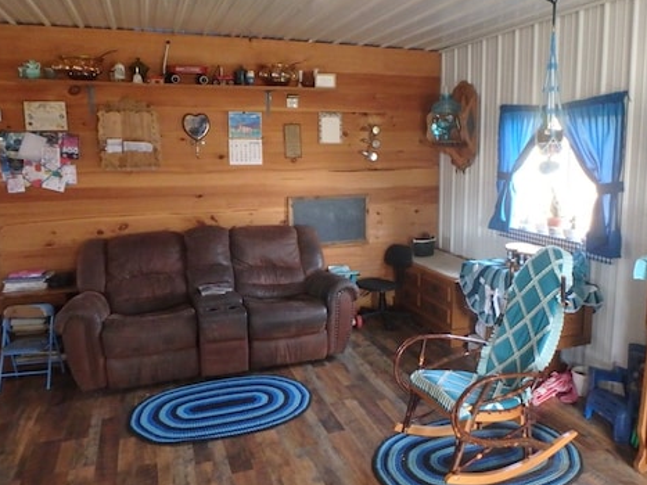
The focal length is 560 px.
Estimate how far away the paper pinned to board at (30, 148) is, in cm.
417.6
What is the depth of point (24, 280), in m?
4.09
